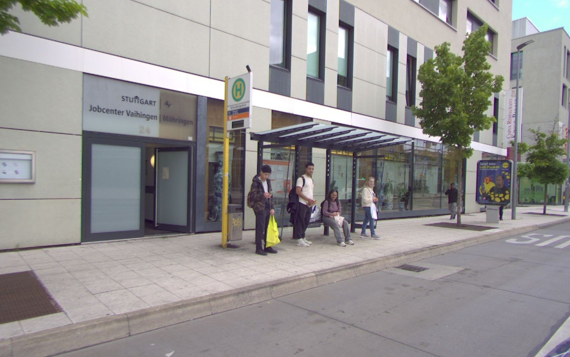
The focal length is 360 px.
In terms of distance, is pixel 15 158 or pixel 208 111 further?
pixel 208 111

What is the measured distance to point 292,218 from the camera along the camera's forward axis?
7.92 meters

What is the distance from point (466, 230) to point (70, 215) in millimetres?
11163

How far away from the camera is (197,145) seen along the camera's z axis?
8816mm

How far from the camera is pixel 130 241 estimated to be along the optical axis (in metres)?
7.59

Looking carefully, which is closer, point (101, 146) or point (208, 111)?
point (101, 146)

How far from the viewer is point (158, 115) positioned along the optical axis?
26.7ft

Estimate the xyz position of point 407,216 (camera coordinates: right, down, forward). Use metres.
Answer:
(5.39, 1.61, 16.38)

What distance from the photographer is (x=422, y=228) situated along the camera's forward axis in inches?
464

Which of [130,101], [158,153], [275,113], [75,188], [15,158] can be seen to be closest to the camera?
[15,158]

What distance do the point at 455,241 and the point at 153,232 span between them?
25.0ft

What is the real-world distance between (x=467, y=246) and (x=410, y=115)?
7.90 metres

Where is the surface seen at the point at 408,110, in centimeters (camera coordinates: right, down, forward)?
(531, -282, 1610)

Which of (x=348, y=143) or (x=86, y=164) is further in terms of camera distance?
(x=348, y=143)

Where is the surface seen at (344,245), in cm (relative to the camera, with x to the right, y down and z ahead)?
(132, 144, 808)

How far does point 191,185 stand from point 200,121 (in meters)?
1.54

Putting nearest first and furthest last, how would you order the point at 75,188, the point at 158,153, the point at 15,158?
the point at 15,158
the point at 75,188
the point at 158,153

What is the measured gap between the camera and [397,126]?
15426mm

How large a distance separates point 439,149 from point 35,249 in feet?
57.6

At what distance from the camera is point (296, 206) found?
784cm

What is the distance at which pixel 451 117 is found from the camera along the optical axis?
1265 centimetres

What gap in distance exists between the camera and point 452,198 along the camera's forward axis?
1674 centimetres

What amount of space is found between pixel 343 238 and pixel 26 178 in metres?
6.56
